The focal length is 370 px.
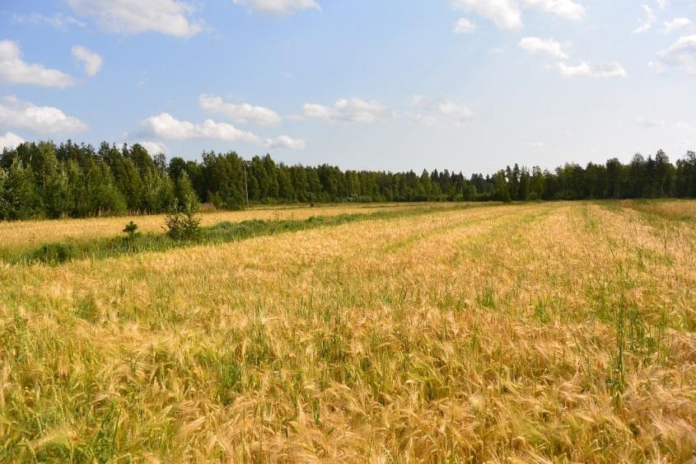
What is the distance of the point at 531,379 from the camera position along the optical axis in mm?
2904

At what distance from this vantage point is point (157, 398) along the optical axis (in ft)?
8.74

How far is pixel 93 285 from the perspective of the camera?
652 centimetres

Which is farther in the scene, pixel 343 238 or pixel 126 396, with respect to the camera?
pixel 343 238

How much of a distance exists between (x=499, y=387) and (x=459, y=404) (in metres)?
0.31

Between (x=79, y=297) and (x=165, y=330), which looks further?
(x=79, y=297)

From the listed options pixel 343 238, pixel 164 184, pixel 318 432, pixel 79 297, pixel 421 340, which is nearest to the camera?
pixel 318 432

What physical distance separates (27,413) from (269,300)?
10.1 feet

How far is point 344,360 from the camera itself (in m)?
3.45

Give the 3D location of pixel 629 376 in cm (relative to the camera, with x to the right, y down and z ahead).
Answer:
(196, 100, 256)

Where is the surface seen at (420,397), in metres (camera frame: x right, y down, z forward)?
(0.55, 1.25, 2.77)

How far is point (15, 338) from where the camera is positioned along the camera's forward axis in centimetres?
359

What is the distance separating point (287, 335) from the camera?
12.5 ft

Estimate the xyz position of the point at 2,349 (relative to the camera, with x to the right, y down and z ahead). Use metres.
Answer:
(-3.16, 1.07, 3.36)

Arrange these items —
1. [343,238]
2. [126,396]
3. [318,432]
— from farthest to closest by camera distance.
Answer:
1. [343,238]
2. [126,396]
3. [318,432]

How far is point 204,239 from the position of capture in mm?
18734

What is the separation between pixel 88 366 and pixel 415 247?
10.7 metres

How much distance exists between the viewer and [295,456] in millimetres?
1981

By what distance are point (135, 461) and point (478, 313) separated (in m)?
3.38

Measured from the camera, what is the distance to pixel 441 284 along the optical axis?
611 cm

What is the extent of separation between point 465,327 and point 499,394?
3.69 feet

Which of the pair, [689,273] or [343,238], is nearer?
[689,273]

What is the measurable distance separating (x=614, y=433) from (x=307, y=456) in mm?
1711
